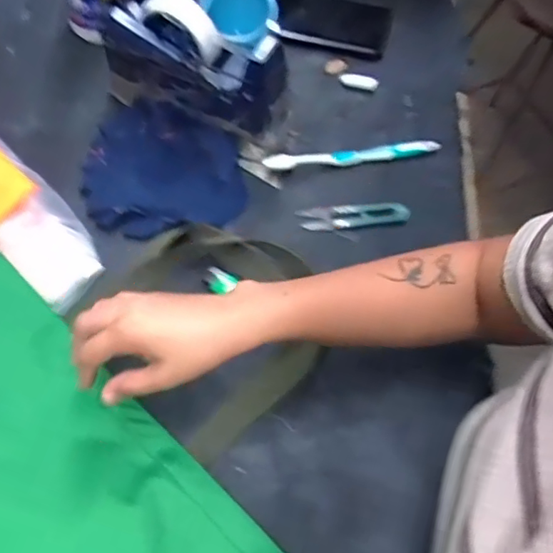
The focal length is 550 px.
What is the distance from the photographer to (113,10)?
0.54 m

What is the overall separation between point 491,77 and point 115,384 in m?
1.49

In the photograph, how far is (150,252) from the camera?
1.735ft

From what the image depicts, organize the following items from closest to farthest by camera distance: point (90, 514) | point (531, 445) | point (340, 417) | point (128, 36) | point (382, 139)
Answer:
point (531, 445) < point (90, 514) < point (340, 417) < point (128, 36) < point (382, 139)

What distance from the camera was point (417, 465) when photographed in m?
0.46

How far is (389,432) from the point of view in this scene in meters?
0.47

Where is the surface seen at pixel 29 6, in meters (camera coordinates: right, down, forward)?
(-0.318, -0.343, 0.701)

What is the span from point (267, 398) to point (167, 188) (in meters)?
0.24

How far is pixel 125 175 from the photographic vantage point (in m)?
0.57

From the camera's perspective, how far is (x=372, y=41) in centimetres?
67.9

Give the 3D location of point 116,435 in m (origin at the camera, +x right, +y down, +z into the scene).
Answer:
(-0.138, 0.138, 0.449)

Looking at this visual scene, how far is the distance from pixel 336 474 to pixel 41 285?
318 mm

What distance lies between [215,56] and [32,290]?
28.5cm

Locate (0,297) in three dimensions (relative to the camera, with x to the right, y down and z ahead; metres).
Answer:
(-0.255, 0.019, 0.478)

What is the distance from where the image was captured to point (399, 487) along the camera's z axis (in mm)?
451

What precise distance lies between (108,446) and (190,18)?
0.40 m

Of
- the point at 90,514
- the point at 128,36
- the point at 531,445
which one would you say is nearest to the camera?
the point at 531,445

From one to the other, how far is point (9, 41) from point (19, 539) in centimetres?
58.6

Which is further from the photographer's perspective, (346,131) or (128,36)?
(346,131)

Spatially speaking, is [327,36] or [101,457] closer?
[101,457]

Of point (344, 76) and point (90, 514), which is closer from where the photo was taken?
point (90, 514)

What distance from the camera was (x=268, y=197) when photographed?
0.58 metres

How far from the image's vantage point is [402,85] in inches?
25.82
